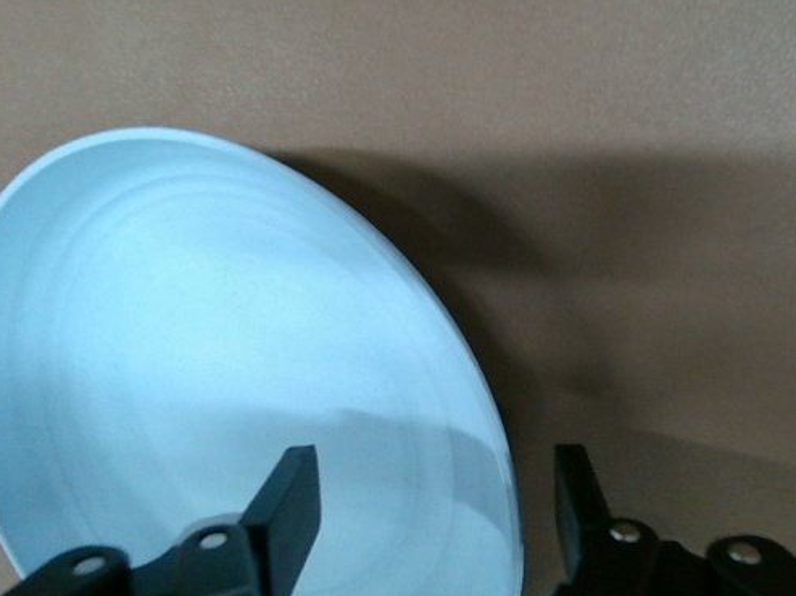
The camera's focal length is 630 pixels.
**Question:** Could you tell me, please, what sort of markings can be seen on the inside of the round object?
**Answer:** It has faint, curved rings that follow the shape of its rim.

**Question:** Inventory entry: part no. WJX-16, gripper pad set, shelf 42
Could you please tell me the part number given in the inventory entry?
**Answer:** The part number is WJX-16.

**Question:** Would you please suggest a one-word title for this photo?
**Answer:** Dish

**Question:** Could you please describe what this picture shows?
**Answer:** A pale blue-white round dish, partly out of frame, sits on a plain brown surface, with two black gripper fingers at the bottom and soft shadows to the right.

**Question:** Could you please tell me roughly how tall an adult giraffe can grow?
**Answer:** About 5 to 6 metres

**Question:** how far sideways is the blue plate at (229, 372) from the tool tip
In cm, please.
**Answer:** 6.9 cm to the left

